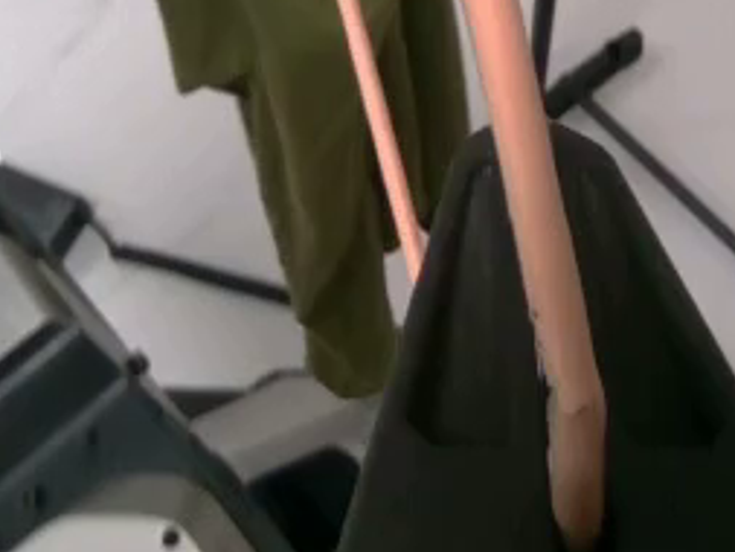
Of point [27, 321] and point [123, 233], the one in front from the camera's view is point [27, 321].
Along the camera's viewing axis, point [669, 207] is 1.21 metres out.
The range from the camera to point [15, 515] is 0.41 metres.
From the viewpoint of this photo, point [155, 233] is 1.25 metres away.
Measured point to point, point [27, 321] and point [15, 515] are 0.08 metres apart.
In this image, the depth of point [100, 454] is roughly 0.41 metres.
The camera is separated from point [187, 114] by 1.31 metres.
